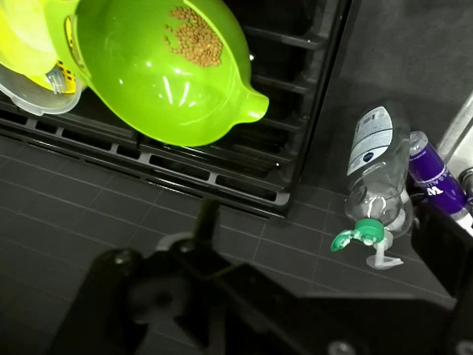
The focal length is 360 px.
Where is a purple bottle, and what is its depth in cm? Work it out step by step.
Location: (428, 170)
Edges: (421, 187), (447, 169)
Size in pixels = sqrt((447 - 421)**2 + (187 - 169)**2) = 32 px
Actual size ~ 4.3 cm
Depth = focal length * actual size / size in pixels = 360 * 4.3 / 32 = 48.4 cm
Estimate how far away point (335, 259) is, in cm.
57.9
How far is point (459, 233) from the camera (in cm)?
12.9
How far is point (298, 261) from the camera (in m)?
0.570
